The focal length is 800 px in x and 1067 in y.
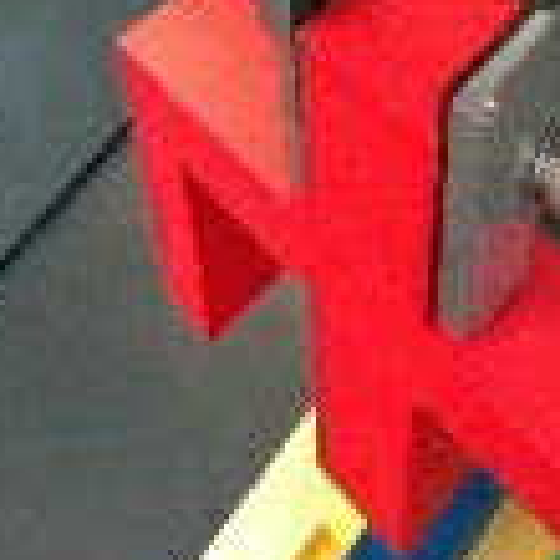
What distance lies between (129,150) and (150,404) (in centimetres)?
15.1

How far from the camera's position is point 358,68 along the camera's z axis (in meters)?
0.13

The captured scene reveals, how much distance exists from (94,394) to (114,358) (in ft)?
0.07

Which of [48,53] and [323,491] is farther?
[48,53]

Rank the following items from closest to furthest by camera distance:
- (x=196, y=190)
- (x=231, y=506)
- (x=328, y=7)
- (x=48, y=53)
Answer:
(x=328, y=7)
(x=196, y=190)
(x=231, y=506)
(x=48, y=53)

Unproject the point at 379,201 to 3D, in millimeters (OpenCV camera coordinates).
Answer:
(17, -10, 135)

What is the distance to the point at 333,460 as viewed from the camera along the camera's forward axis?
19.6 cm

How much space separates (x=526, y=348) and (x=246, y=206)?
6.6 cm

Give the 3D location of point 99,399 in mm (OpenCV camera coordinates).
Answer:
(-110, 56, 497)

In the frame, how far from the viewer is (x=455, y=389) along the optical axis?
0.462 feet

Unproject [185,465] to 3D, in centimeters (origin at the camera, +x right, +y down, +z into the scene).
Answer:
(-5.5, 8.3, 47.0)

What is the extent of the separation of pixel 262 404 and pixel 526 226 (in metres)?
0.36

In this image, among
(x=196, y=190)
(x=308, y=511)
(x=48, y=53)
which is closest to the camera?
(x=196, y=190)

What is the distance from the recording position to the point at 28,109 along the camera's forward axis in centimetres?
55.1

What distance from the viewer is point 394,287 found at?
142 millimetres

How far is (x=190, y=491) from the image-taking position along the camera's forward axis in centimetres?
46.2

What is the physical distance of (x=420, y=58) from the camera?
12.7cm

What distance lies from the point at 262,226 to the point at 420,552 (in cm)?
21.0

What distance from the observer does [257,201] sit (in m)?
0.17

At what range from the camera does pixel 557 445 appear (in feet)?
0.42

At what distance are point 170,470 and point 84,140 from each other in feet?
0.63

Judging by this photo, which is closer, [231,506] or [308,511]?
[308,511]

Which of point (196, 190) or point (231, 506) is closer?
point (196, 190)
